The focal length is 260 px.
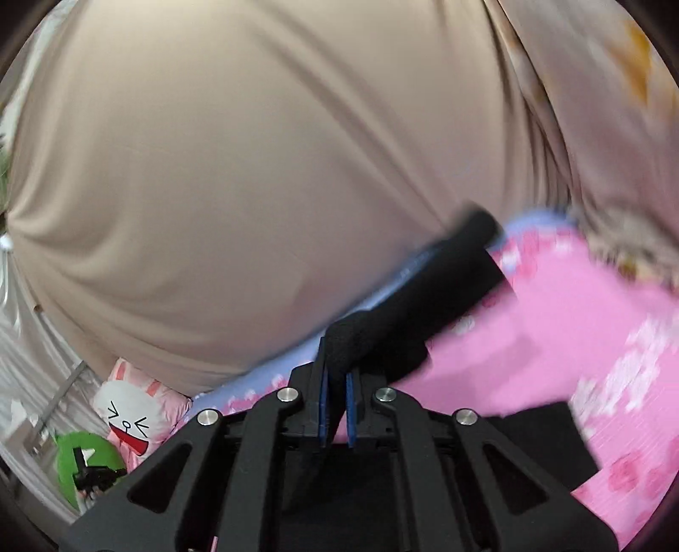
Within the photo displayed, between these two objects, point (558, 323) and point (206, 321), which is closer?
point (558, 323)

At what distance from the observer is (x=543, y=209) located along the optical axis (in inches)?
13.70

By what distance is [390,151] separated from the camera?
35.8 cm

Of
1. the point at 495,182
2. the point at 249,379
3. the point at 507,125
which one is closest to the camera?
the point at 507,125

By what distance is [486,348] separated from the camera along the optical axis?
268 millimetres

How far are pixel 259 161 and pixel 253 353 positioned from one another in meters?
0.457

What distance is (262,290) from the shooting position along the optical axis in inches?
18.46

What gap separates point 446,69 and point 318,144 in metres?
0.234

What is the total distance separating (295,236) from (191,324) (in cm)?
32.3

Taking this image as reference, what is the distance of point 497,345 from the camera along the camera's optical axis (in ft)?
0.851

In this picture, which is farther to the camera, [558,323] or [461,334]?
[461,334]

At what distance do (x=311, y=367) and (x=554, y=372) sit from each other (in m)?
0.244

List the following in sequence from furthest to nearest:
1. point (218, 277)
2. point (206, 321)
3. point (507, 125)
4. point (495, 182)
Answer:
1. point (206, 321)
2. point (218, 277)
3. point (495, 182)
4. point (507, 125)

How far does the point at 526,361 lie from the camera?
0.703ft

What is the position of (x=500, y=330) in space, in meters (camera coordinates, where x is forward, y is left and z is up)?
(0.272, -0.198, -0.065)

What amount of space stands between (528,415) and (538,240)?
26.5 centimetres

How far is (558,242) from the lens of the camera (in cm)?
27.8

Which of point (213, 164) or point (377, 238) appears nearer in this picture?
point (213, 164)

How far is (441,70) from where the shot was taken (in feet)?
0.888

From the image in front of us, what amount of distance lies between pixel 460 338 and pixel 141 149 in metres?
0.584

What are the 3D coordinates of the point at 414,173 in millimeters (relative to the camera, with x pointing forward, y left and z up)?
(372, -117, 161)

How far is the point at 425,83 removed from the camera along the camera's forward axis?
28.7 centimetres

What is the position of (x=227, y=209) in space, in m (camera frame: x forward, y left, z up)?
(0.387, 0.180, 0.111)
